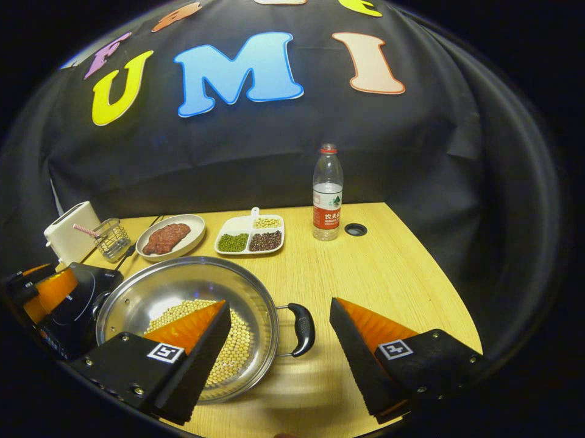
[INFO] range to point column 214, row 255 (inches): 16
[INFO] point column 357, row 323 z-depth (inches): 4
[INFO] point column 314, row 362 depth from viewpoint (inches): 7
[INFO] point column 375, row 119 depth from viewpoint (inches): 17
